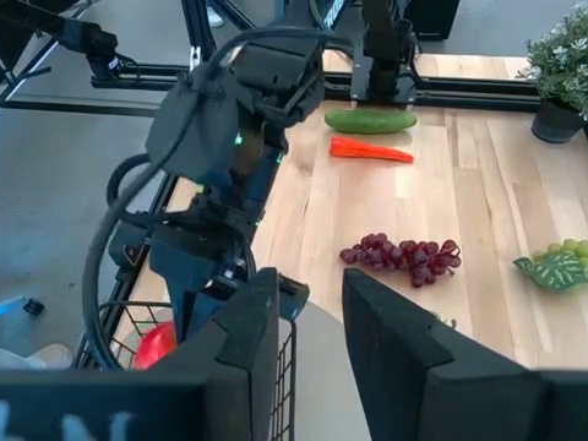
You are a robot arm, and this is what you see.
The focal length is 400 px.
Prompt: What is the distance between the spot at pixel column 41, row 72 and the spot at pixel column 401, row 404, measured point to point?
A) 302 centimeters
B) 583 centimeters
Response: A

Prompt: Distance of the spot at pixel column 71, row 162 from the lens?
A) 353 centimeters
B) 649 centimeters
C) 192 centimeters
Response: C

Prompt: How much extra distance from the camera does the spot at pixel column 401, row 404 have compared with the spot at pixel column 180, row 420?
A) 7 centimeters
B) 3 centimeters
Response: B

Prompt: Assess if the spot at pixel column 41, row 72 is at a larger distance from the camera than the spot at pixel column 261, row 289.
A) No
B) Yes
Response: B

Prompt: What distance is the spot at pixel column 184, row 113 from the camera at?
A) 7 centimeters
B) 26 centimeters
C) 14 centimeters
Response: B

Prompt: Depth reading at the spot at pixel column 125, row 355?
A) 30 centimeters
B) 83 centimeters
C) 50 centimeters
Response: C

